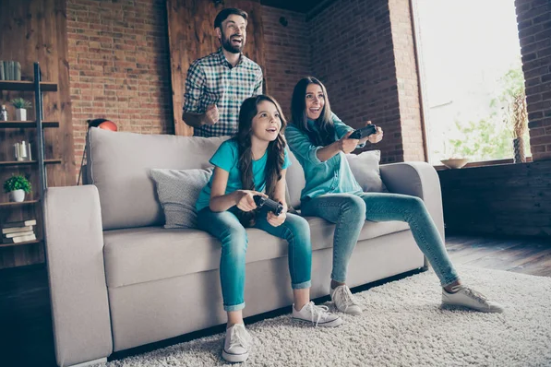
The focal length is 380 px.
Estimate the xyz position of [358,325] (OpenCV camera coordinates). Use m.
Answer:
(0.32, 0.55, 1.48)

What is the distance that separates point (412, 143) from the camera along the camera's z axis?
431 centimetres

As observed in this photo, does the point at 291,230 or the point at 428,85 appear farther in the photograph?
the point at 428,85

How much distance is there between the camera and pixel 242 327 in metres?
1.35

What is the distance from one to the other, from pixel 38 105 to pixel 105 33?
1.29 meters

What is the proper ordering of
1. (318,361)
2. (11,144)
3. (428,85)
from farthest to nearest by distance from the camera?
(428,85)
(11,144)
(318,361)

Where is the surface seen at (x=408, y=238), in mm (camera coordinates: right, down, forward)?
(747, 309, 2144)

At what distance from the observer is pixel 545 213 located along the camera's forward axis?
2903 mm

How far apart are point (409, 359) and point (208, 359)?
660mm

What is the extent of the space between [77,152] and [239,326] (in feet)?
12.1

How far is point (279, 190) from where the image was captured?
172 centimetres

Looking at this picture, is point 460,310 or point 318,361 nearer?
point 318,361

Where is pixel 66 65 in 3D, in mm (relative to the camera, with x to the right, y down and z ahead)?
(-2231, -1259, 4071)

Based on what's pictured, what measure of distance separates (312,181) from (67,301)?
3.88 feet

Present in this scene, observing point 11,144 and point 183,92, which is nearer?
point 11,144

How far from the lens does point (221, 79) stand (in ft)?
7.95

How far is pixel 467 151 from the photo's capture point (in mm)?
4081

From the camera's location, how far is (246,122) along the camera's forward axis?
164cm

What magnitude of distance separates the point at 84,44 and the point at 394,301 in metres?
4.33

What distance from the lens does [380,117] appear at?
14.8 ft

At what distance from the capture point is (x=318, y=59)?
5.52m

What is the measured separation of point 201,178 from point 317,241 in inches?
24.6

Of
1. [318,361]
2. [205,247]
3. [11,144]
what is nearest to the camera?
[318,361]
